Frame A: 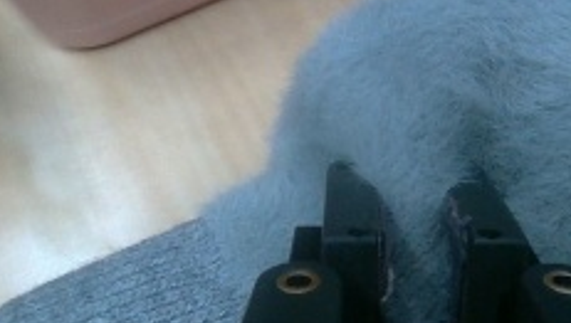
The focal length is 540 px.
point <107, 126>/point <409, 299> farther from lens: Point <107, 126>.
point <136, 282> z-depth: 4.1 inches.
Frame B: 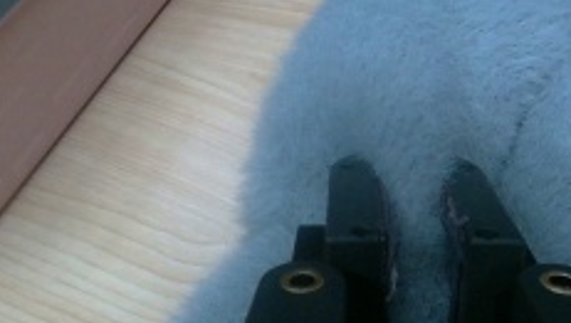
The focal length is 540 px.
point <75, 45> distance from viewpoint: 11.1 inches.
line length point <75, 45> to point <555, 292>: 10.5 inches.
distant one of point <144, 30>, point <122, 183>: Point <144, 30>.
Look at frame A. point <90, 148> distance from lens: 8.9 inches.
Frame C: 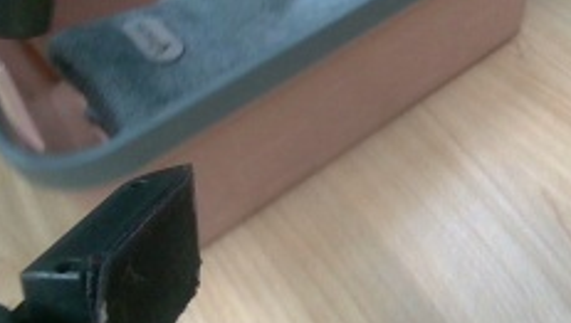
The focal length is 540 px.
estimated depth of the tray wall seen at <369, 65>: 8.9 inches.
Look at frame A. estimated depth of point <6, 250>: 8.2 inches.
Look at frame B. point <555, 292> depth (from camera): 2.6 inches.
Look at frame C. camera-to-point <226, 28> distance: 9.5 inches.
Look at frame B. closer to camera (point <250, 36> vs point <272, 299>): Point <272, 299>.
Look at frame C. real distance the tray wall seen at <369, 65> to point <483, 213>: 3.3 inches.
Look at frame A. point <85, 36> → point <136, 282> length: 6.4 inches.
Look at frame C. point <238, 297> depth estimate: 9.2 inches.
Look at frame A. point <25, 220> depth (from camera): 8.4 inches.
